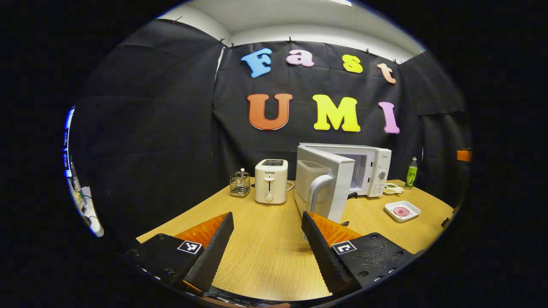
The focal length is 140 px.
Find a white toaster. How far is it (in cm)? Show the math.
Location: (271, 169)
Opposite edges: (255, 180), (286, 182)
Apparent size = √((286 - 255)² + (182 - 180)²) = 31 px
Real size ≈ 12.0 cm
Depth = focal length · real size / apparent size = 140 · 12.0 / 31 = 54.2 cm
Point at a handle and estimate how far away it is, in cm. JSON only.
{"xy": [324, 180], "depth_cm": 21.1}
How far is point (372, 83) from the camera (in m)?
0.765
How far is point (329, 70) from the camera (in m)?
0.835
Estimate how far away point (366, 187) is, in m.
0.502
